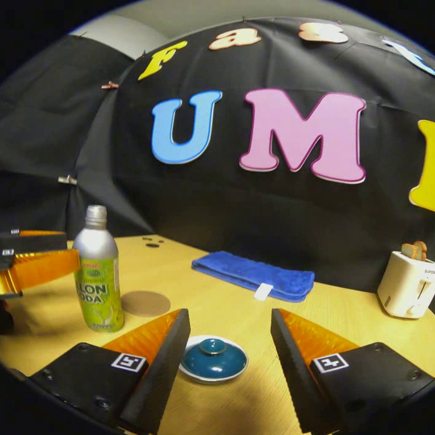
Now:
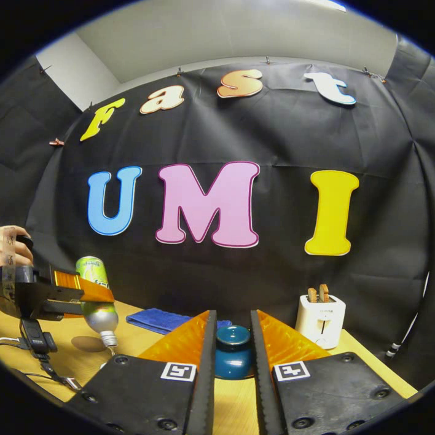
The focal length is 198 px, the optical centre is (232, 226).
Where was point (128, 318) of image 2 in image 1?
[194, 263]
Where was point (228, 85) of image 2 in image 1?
[309, 31]
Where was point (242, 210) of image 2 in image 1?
[348, 141]
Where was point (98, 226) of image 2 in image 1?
[165, 154]
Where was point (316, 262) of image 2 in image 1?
[415, 215]
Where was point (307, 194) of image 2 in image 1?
[414, 140]
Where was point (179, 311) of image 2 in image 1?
[253, 256]
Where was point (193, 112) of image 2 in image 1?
[275, 47]
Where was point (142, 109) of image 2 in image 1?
[212, 46]
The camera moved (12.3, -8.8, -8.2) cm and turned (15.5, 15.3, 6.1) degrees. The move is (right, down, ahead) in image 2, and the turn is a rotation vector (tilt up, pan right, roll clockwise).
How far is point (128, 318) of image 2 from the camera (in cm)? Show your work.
Same point in image 1: (194, 263)
Lens distortion: too large to triangulate
Estimated depth ≈ 55.3 cm
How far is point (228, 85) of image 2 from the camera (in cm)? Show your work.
Same point in image 1: (309, 31)
Lens distortion: too large to triangulate
Estimated depth ≈ 71.2 cm
